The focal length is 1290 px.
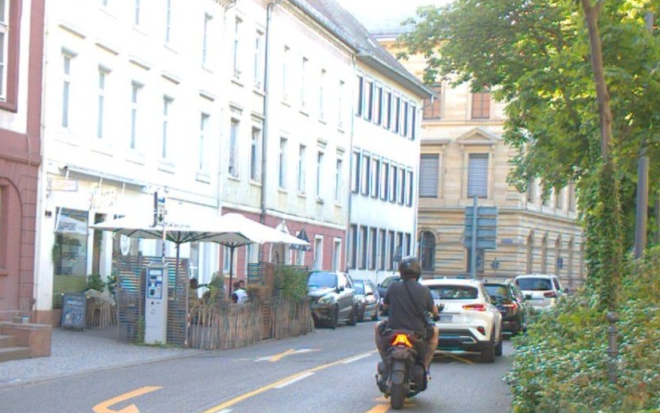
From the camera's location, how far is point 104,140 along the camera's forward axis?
3319 centimetres

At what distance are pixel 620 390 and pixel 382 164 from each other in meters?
55.9

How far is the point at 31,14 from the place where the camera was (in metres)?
28.1

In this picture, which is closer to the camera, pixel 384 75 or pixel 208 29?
pixel 208 29

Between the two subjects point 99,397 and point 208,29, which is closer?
point 99,397

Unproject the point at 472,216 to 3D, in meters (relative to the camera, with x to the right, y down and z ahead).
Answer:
(7.73, 0.53, 71.52)

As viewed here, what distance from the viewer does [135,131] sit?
3576 cm

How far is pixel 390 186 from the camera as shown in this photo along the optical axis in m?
68.3

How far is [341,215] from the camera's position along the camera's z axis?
59.8m

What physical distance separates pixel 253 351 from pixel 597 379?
1489 centimetres

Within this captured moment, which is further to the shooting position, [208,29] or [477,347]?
[208,29]

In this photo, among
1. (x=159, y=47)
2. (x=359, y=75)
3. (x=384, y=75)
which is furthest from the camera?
(x=384, y=75)

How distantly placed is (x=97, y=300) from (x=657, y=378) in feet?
74.3

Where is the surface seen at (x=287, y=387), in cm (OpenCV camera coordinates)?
(-57, 235, 1753)

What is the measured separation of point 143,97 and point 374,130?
30215mm

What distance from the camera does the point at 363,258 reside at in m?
64.2

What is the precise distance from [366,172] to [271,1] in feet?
56.3

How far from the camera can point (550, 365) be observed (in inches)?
469

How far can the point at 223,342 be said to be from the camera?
91.5ft

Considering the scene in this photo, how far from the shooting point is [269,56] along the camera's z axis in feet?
159

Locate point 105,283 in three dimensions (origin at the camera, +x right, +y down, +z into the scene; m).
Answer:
(-5.61, 1.83, 31.98)

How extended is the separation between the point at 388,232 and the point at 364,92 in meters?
8.32

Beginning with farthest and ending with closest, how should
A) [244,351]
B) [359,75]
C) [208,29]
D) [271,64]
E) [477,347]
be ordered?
[359,75]
[271,64]
[208,29]
[244,351]
[477,347]
